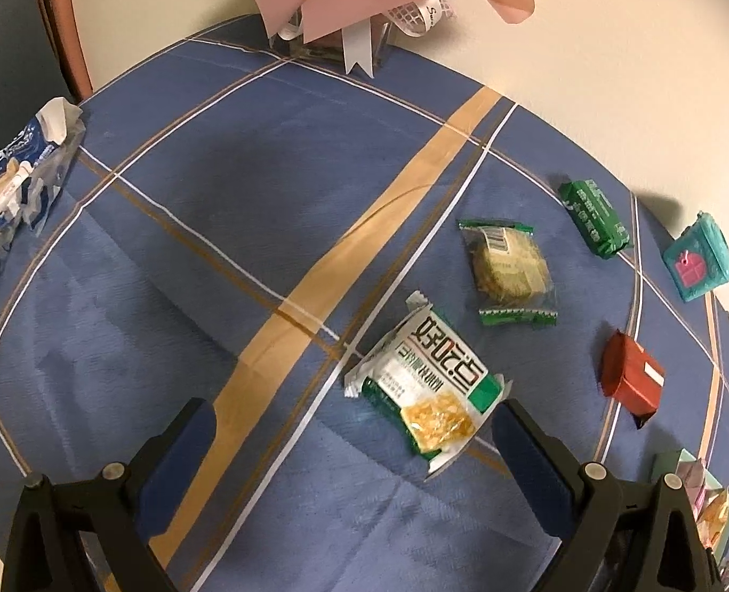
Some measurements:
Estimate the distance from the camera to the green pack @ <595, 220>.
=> 23.0 centimeters or so.
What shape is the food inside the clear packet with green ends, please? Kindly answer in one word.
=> Round
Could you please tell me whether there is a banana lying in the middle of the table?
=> No, there is no banana in the middle of the table.
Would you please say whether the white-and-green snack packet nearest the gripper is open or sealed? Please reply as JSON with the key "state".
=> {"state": "sealed"}
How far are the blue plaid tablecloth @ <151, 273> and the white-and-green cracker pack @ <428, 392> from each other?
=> It's about 17.7 centimeters.
